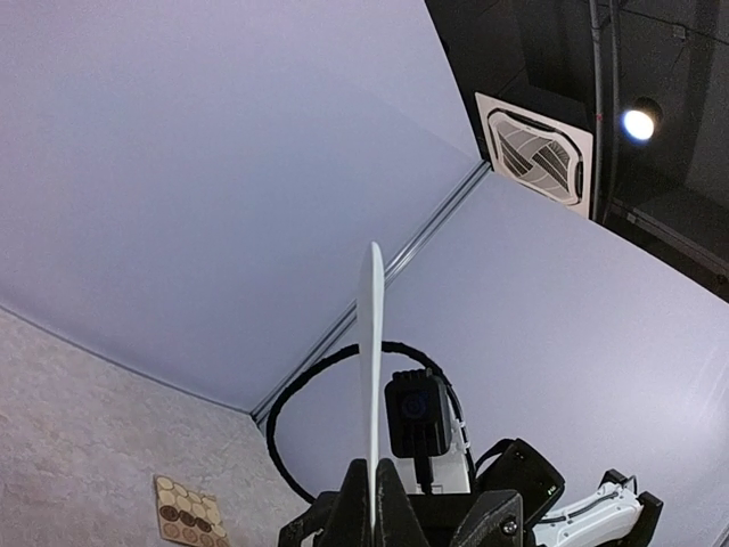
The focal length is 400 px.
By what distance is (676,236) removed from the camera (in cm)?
232.0

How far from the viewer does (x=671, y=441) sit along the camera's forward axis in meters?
0.589

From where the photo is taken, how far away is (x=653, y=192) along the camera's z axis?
2.484 meters

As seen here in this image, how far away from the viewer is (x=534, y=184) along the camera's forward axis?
9.639ft

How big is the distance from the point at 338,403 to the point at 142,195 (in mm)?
653

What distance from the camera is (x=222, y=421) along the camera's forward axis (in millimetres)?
796

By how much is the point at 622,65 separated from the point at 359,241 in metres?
2.267

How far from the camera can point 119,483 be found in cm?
39.7

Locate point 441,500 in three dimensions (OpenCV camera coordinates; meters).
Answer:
(0.043, 0.130, 0.204)

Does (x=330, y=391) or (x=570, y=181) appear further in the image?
(x=570, y=181)

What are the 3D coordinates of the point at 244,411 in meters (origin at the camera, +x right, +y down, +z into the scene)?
(-0.313, 0.354, 0.967)

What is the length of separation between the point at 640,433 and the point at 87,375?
100.9 centimetres

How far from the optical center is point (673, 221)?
2.353 metres

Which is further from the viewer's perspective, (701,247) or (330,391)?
(701,247)

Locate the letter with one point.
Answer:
(370,353)

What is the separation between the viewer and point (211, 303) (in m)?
0.742

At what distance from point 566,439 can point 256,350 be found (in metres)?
0.698

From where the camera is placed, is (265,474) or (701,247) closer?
(265,474)
